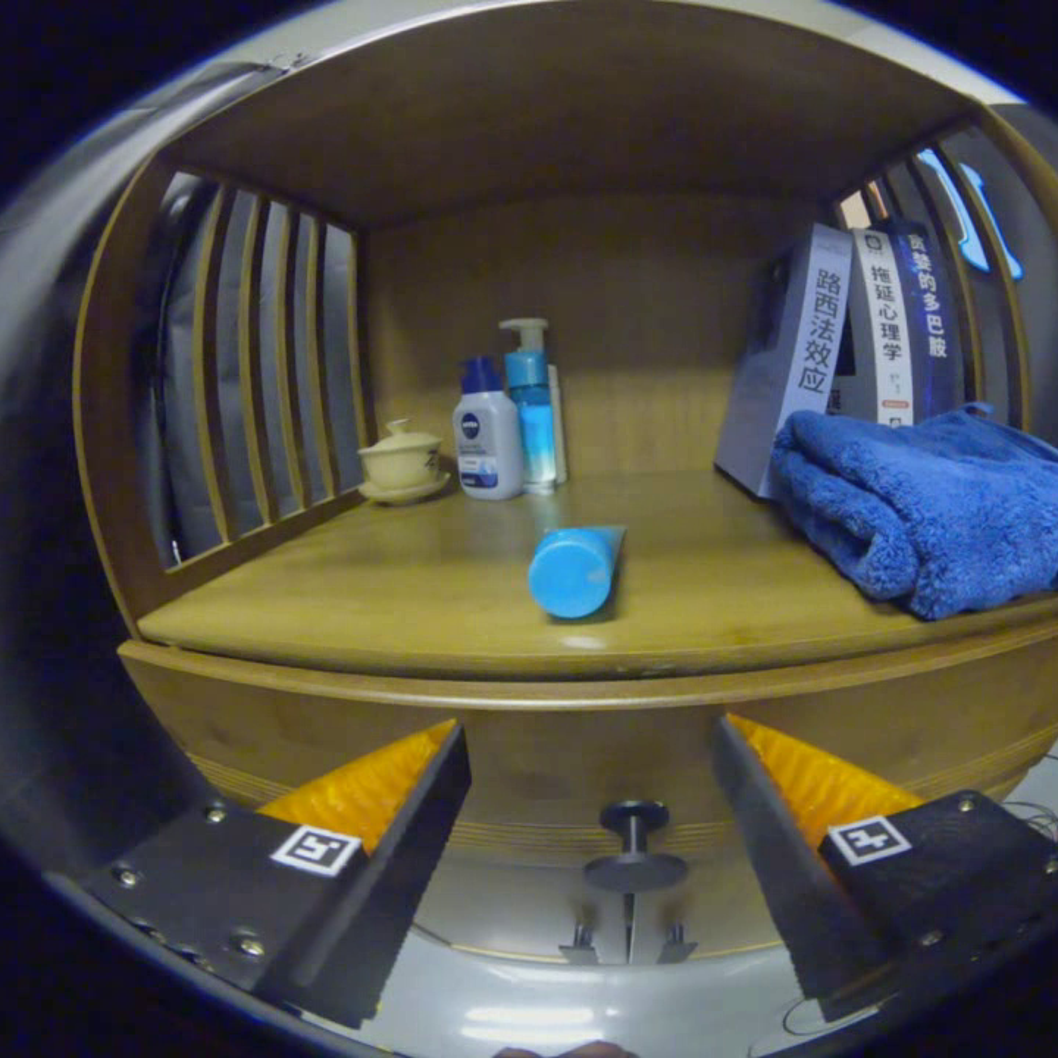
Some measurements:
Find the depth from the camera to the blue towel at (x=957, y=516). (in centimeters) 12.9 centimeters
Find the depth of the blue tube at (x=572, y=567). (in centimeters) 16.8 centimeters
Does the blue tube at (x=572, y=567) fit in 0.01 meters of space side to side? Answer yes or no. No
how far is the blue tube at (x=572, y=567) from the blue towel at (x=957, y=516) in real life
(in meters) 0.138 meters
